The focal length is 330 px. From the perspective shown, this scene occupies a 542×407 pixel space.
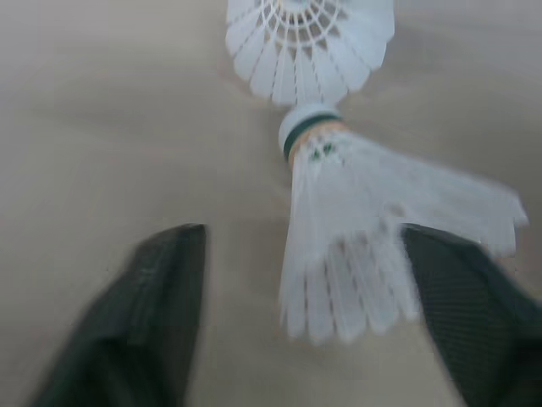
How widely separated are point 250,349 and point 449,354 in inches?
1.90

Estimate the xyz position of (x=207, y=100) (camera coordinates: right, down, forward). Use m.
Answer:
(-0.028, -0.044, 0.142)

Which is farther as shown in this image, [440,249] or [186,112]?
[186,112]

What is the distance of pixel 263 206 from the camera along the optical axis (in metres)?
0.119

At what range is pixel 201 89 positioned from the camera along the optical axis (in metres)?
0.145

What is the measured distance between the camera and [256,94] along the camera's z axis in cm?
14.7

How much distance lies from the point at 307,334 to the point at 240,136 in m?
0.079

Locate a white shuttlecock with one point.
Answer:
[355,229]

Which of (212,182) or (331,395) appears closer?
(331,395)

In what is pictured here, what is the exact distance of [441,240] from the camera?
80 millimetres

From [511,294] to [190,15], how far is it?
17.2 centimetres

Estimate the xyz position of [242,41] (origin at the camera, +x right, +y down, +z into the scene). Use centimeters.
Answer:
(-1.3, -7.2, 14.6)

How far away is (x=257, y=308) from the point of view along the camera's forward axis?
9.7 cm

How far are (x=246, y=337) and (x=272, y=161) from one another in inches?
2.65

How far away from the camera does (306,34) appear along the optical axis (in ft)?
0.477

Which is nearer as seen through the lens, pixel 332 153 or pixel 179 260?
pixel 179 260

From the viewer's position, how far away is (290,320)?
97 mm

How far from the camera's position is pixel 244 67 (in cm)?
14.8
